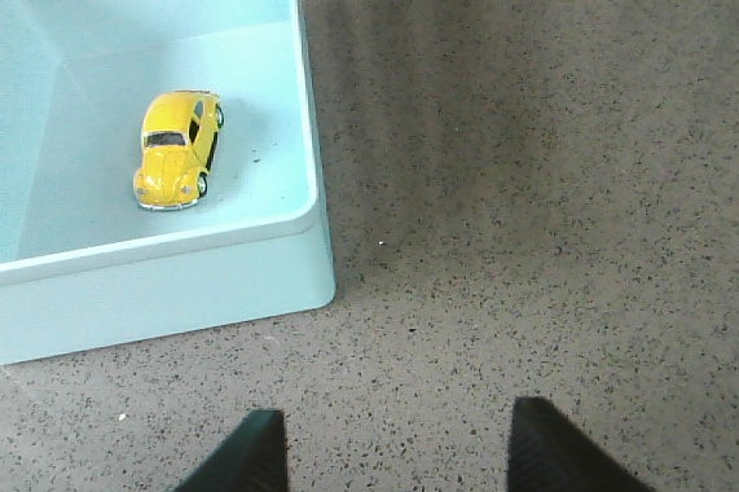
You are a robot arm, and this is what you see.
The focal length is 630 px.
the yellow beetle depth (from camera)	448mm
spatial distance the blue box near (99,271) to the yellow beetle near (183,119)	163mm
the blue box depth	326mm
